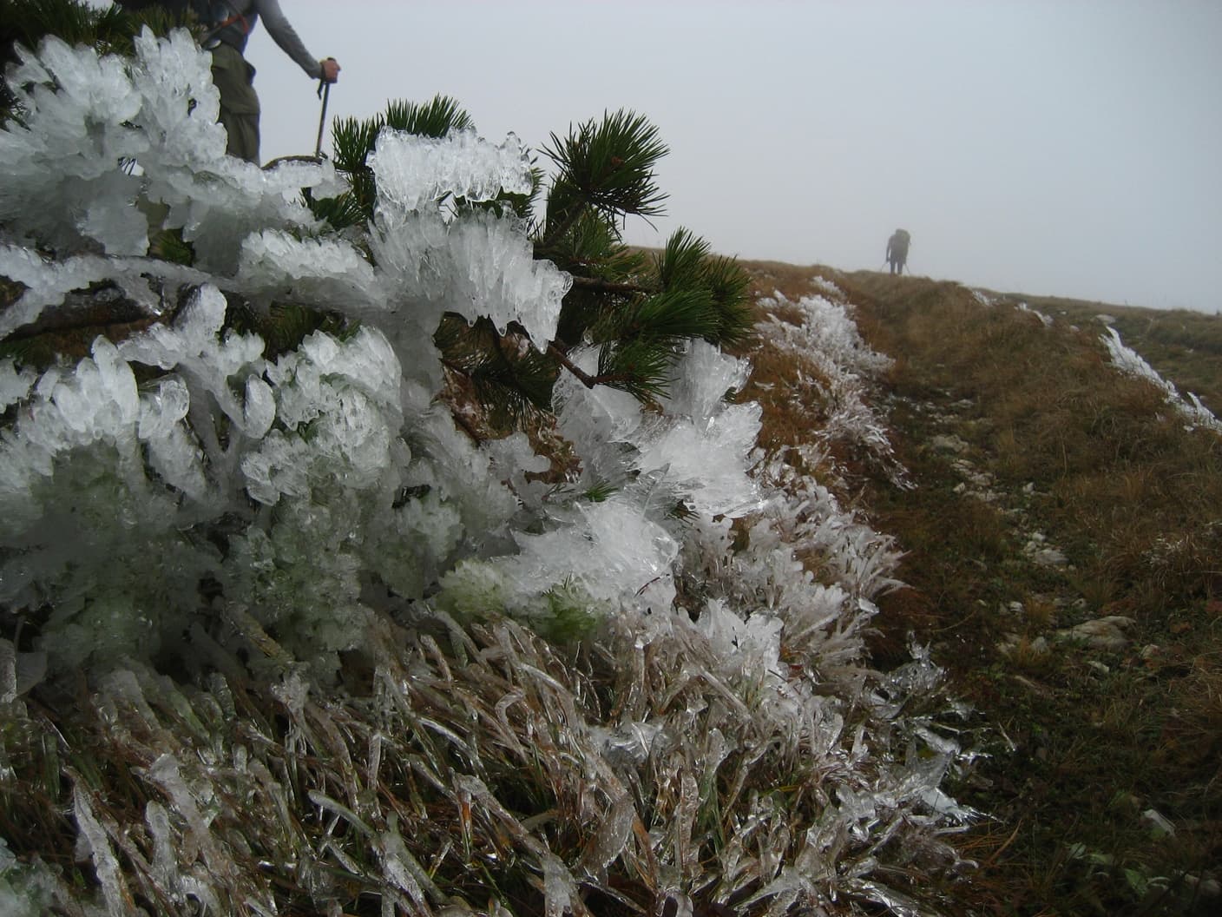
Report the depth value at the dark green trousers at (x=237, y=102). 3361 mm
